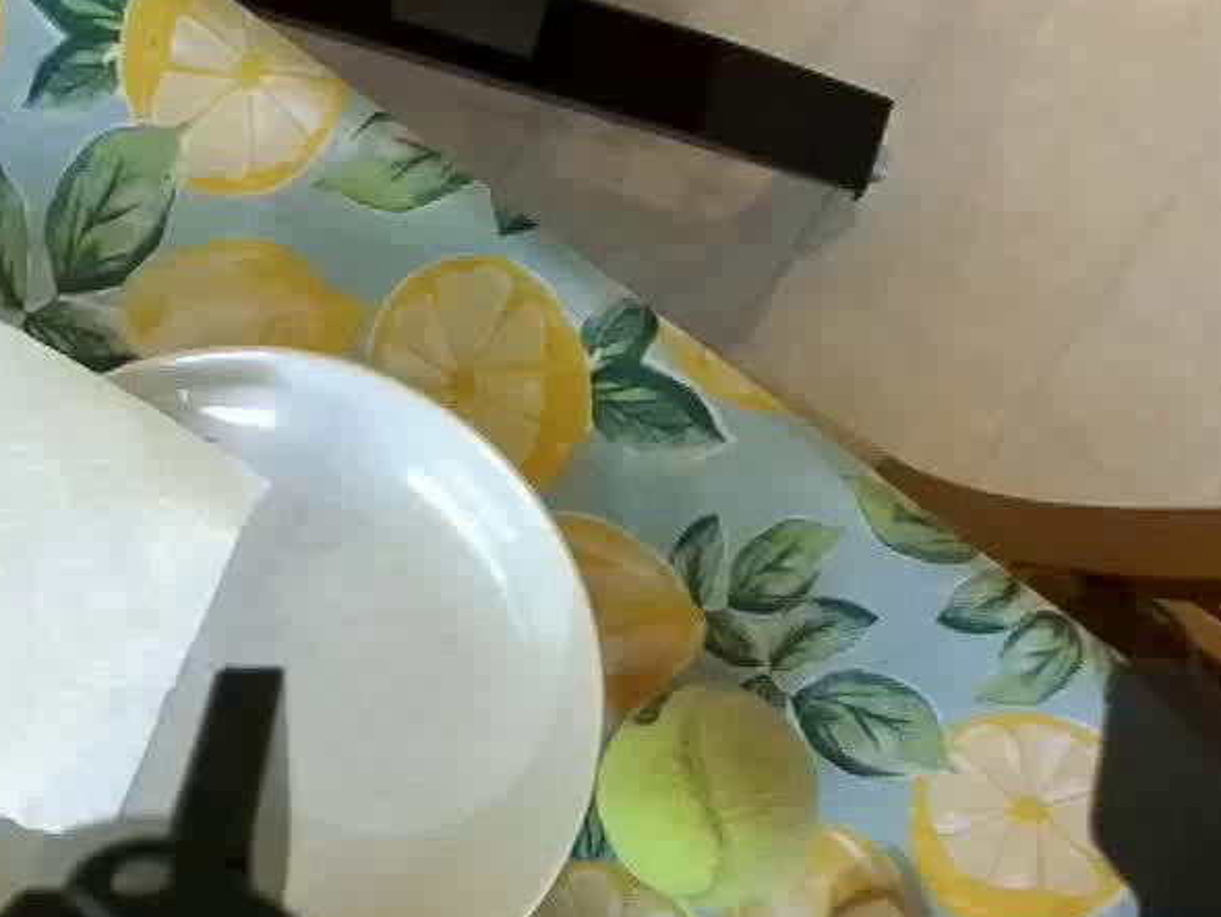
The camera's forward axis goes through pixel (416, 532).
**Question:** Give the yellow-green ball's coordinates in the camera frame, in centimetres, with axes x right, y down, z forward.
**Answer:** 9.5, 7.4, 50.1

